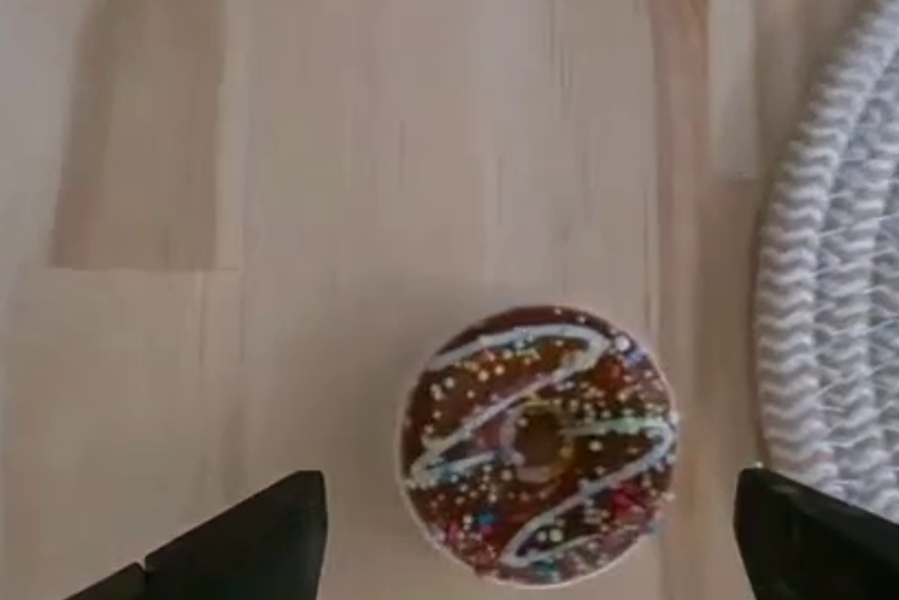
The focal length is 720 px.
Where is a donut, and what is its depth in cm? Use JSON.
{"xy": [537, 438], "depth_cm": 11.6}
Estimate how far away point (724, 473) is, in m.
0.13
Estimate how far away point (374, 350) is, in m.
0.13
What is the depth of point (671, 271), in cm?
13.5
